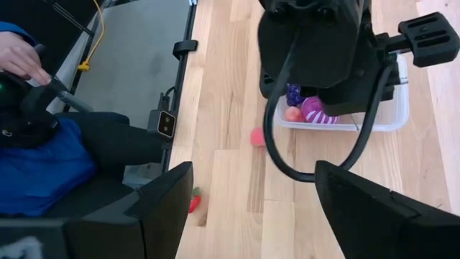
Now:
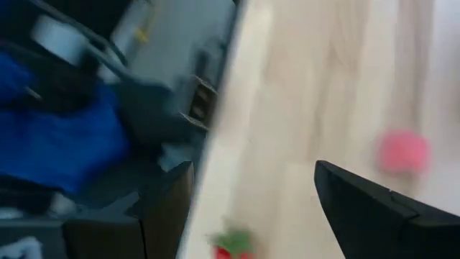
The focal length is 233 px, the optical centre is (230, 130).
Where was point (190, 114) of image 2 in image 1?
[160, 131]
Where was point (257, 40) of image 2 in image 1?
[195, 87]
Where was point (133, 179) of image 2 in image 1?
[102, 194]
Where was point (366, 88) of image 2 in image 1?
[246, 111]
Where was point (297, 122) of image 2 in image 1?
[218, 130]
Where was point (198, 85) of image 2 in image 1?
[165, 115]
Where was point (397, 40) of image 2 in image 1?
[257, 89]
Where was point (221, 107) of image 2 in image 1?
[177, 126]
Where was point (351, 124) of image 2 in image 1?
[241, 128]
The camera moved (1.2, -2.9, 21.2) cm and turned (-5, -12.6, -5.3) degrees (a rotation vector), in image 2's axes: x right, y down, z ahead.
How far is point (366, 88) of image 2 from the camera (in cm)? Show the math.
Same point in image 1: (246, 111)
Lens distortion: small
Corrected for the turn = (246, 111) rotated by (5, 12.6, 5.3) degrees = (302, 93)
Disparity in x = 302 - 366 = -64 px
Pixels from centre = 302 - 230 = 72 px
Depth = (focal length * move right - pixels from centre * move ahead) / disparity = (233 * 1.2 - 72 * 21.2) / (-64) = (279.6 - 1526.4) / (-64) = -1246.8 / (-64) = 19.5 cm
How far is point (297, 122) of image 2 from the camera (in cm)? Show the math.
Same point in image 1: (218, 130)
Lens distortion: small
Corrected for the turn = (218, 130) rotated by (5, 12.6, 5.3) degrees = (271, 111)
Disparity in x = 271 - 297 = -26 px
Pixels from centre = 271 - 230 = 41 px
Depth = (focal length * move right - pixels from centre * move ahead) / disparity = (233 * 1.2 - 41 * 21.2) / (-26) = (279.6 - 869.2) / (-26) = -589.6 / (-26) = 22.7 cm
